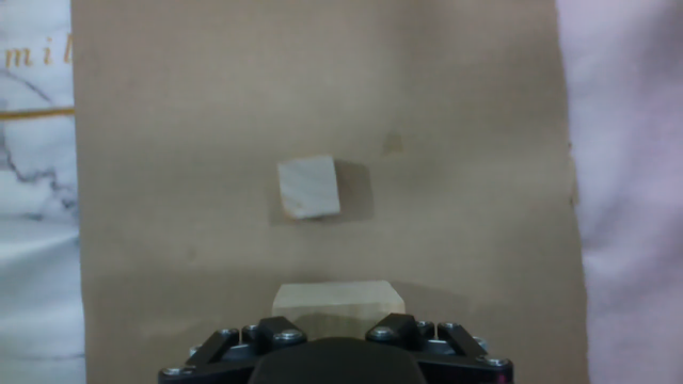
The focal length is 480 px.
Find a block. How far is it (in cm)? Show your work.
Location: (310, 192)
Opposite edges: (304, 158), (312, 217)
Size in the image = √((312 − 304)² + (217 − 158)²) = 60 px
True size ≈ 3.1 cm
Depth = focal length × true size / size in the image = 480 × 3.1 / 60 = 24.8 cm
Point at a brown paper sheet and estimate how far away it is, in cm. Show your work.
Location: (407, 85)
Opposite edges: (80, 192), (570, 192)
Size in the image = 570 − 80 = 490 px
True size ≈ 28.8 cm
Depth = focal length × true size / size in the image = 480 × 28.8 / 490 = 28.2 cm
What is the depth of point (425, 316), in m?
0.28
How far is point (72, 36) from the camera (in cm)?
28.7
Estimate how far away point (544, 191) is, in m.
0.29
